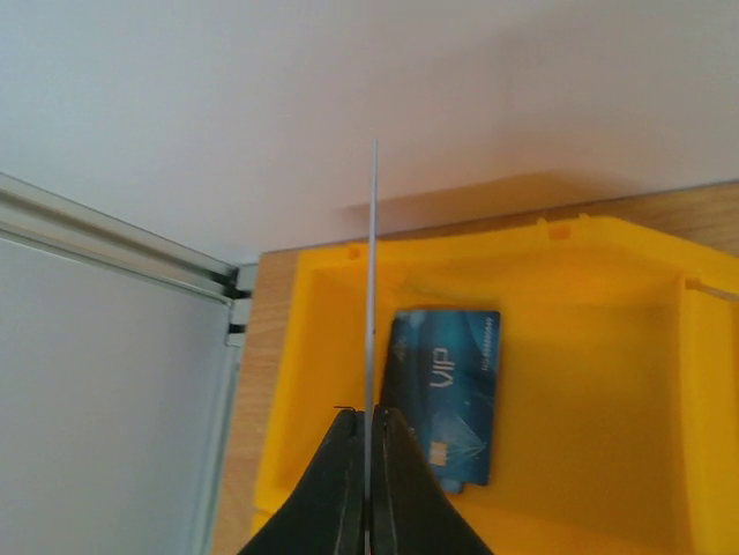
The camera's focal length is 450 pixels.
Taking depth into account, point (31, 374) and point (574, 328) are 33 cm apart.
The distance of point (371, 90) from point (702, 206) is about 16 cm.
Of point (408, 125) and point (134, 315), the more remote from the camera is point (134, 315).
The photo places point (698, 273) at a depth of 16 cm.
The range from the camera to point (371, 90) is 17 cm.
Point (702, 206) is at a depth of 21 cm.
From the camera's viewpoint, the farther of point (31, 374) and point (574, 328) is point (31, 374).
